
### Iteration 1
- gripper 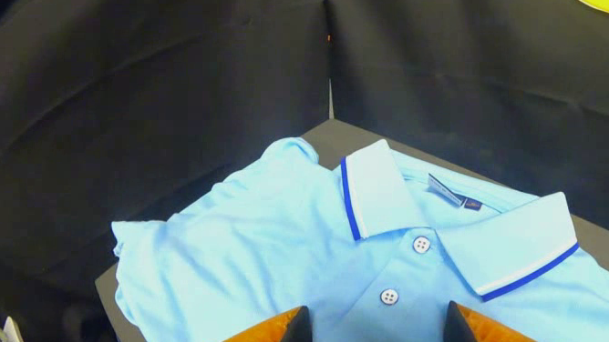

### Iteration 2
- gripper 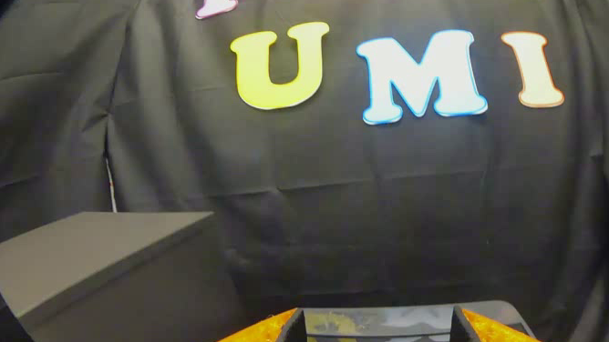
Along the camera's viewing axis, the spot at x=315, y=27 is 86.8 cm out.
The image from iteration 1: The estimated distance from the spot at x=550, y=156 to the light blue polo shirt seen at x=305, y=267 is 70.8 cm.
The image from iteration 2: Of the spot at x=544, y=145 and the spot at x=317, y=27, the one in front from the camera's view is the spot at x=544, y=145.
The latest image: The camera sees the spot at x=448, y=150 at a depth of 75.1 cm.
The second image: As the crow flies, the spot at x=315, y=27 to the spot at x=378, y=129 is 44.9 cm.
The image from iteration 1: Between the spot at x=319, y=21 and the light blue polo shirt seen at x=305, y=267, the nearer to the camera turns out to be the light blue polo shirt seen at x=305, y=267.
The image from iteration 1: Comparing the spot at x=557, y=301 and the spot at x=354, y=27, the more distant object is the spot at x=354, y=27.
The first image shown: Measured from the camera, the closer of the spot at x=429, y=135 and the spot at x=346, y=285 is the spot at x=346, y=285.
